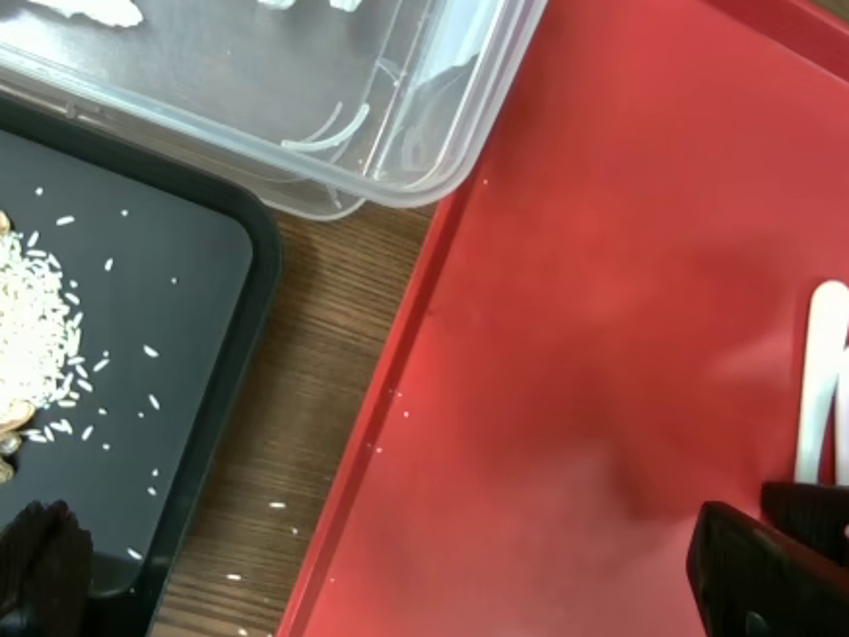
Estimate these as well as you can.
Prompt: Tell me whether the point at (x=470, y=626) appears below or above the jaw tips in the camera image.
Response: below

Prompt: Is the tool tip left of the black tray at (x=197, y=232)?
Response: no

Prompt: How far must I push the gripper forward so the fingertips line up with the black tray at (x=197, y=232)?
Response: 16.7 centimeters

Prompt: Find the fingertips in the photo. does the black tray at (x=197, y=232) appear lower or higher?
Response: higher

